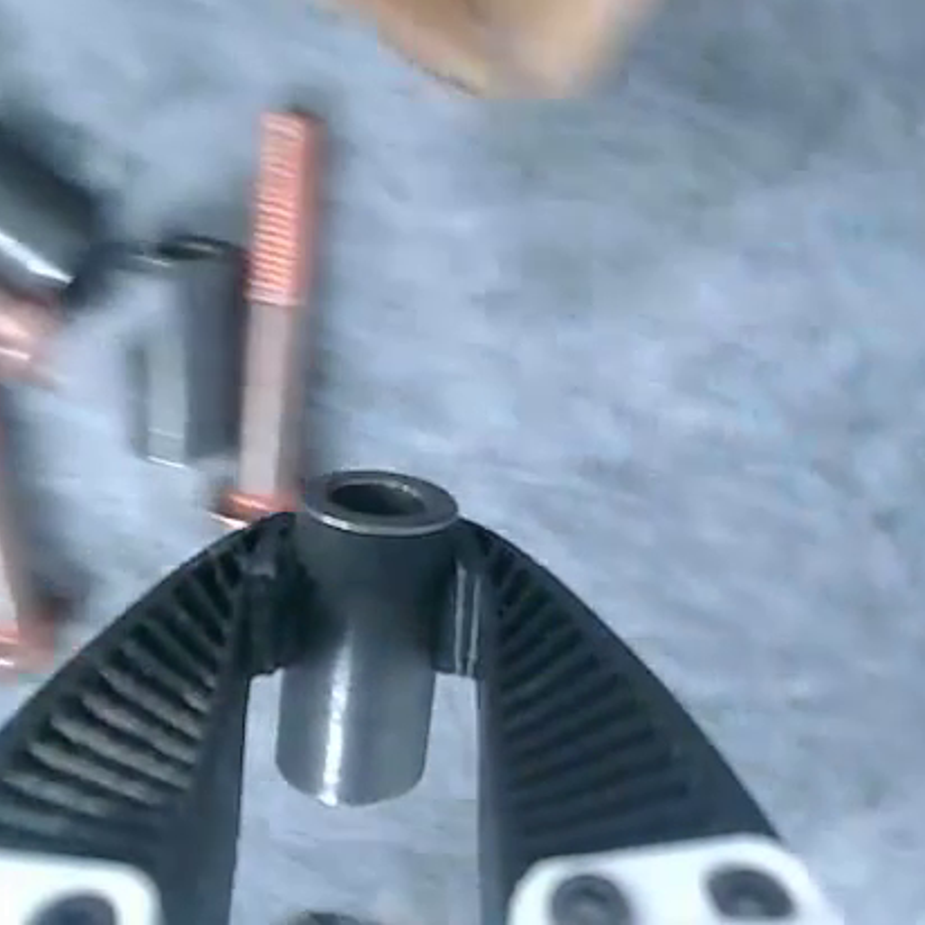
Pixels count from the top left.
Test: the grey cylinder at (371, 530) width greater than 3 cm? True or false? false
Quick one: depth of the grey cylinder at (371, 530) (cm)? 10.7
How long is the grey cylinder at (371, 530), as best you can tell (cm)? 3.8
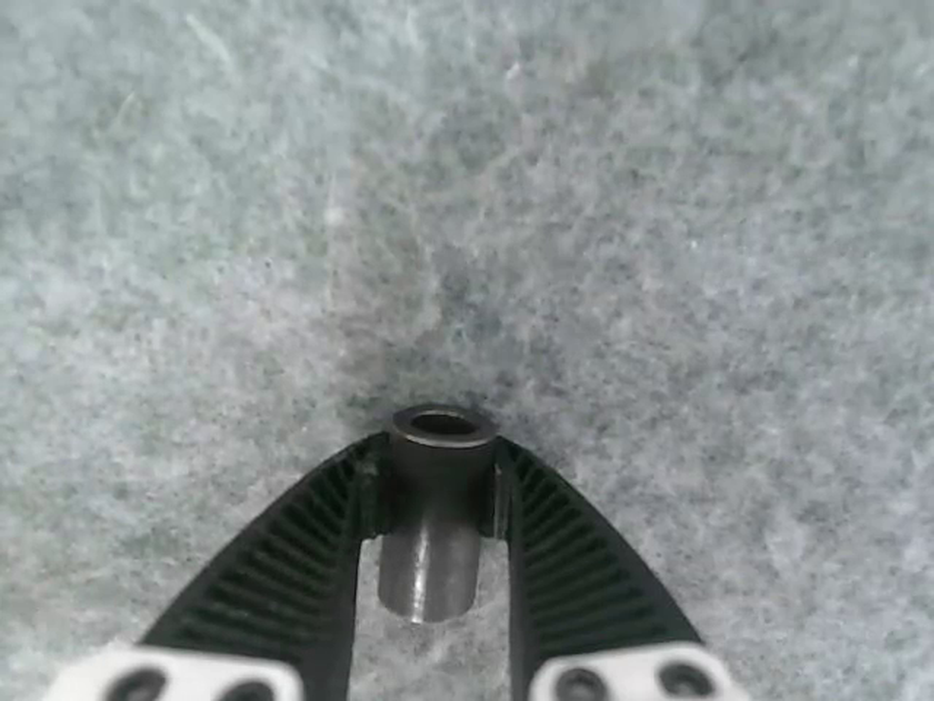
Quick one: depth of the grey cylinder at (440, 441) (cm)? 10.6
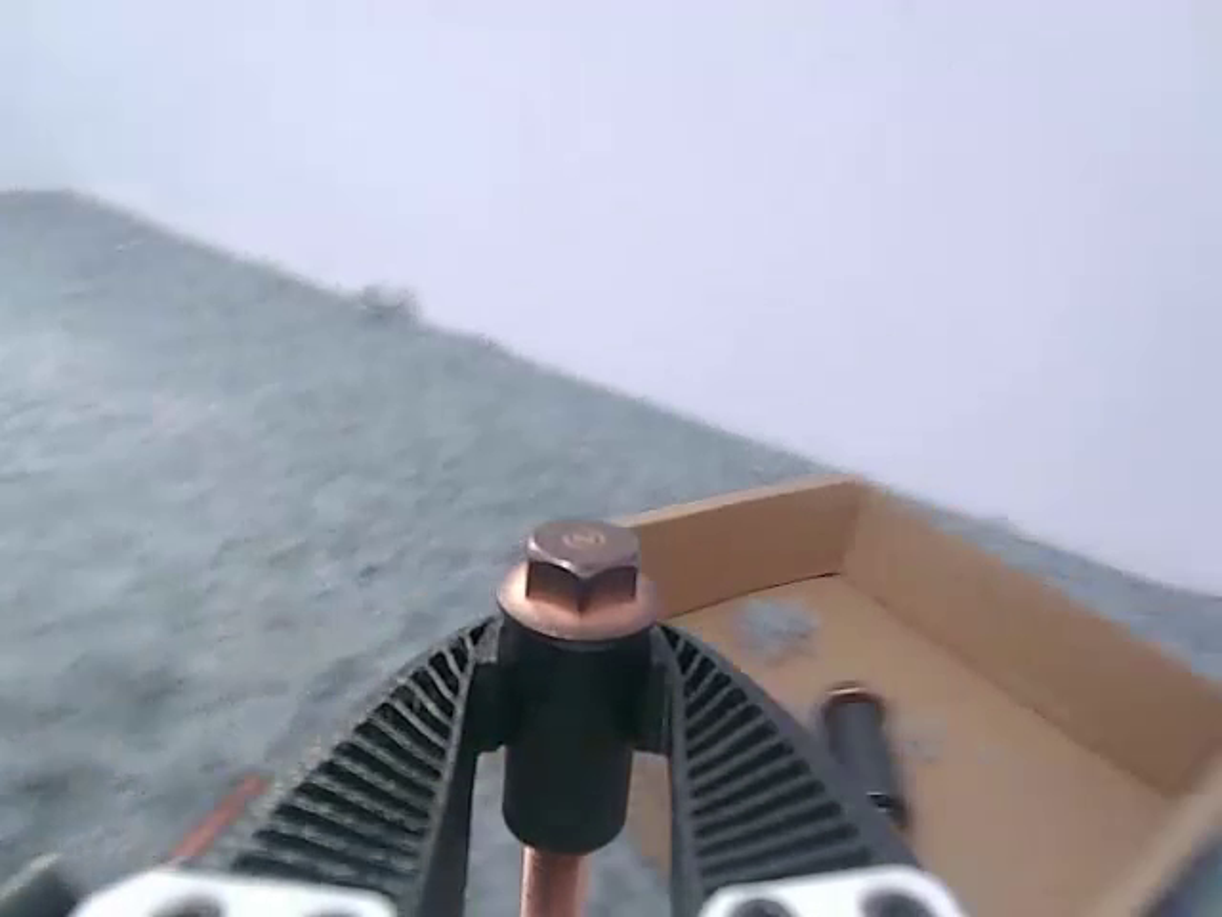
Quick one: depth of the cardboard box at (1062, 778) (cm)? 25.0
